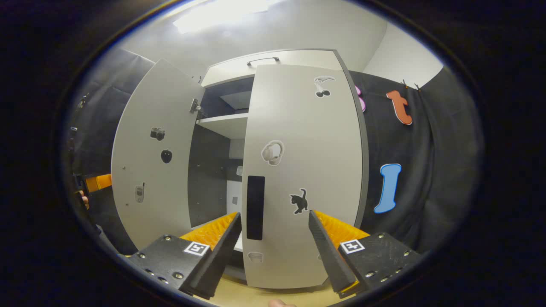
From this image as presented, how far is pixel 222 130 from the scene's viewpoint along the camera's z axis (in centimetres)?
53.5

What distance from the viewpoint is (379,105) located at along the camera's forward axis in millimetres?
555

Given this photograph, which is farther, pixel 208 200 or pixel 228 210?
pixel 228 210

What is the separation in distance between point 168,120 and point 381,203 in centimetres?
103.7

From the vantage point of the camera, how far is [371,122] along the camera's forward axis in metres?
0.57

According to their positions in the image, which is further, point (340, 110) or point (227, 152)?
point (227, 152)

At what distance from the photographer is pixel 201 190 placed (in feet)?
1.55

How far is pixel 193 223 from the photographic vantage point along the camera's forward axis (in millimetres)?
406

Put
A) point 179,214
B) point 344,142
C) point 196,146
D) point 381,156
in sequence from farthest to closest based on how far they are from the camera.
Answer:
point 381,156 → point 196,146 → point 179,214 → point 344,142

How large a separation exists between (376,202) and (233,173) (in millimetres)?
797

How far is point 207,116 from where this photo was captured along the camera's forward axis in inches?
18.75

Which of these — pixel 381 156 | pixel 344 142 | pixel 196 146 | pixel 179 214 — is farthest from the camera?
pixel 381 156

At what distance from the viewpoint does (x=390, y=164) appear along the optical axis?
0.54 m

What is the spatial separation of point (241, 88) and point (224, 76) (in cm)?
9.1

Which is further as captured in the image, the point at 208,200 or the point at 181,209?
the point at 208,200

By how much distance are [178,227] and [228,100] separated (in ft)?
2.04

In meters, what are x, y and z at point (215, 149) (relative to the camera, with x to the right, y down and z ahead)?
(-0.256, -0.036, 0.558)

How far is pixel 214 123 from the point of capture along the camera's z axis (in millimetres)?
456

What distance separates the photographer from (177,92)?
312 mm

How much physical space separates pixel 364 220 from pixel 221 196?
2.653ft

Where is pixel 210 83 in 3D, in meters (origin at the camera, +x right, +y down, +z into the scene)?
(-0.240, -0.316, 0.412)

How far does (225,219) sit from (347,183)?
0.23 m

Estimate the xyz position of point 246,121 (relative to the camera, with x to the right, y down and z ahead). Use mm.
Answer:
(-90, -130, 431)
